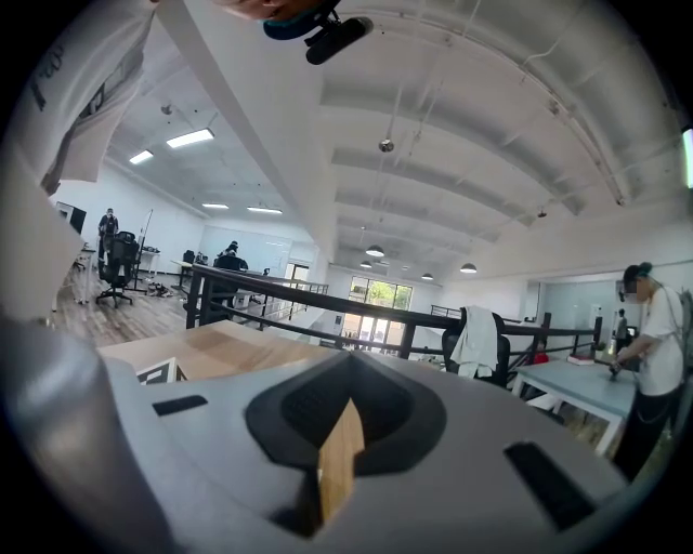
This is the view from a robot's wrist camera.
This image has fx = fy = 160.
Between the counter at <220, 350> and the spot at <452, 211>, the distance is 5.3 m.
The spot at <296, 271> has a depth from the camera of 5.8 m.
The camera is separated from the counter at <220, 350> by 0.5 m.
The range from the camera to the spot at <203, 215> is 5.4 m.
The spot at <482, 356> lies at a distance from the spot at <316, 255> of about 5.6 m.
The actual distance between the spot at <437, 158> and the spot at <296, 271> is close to 5.4 m.
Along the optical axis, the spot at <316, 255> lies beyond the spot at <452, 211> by 1.7 m.
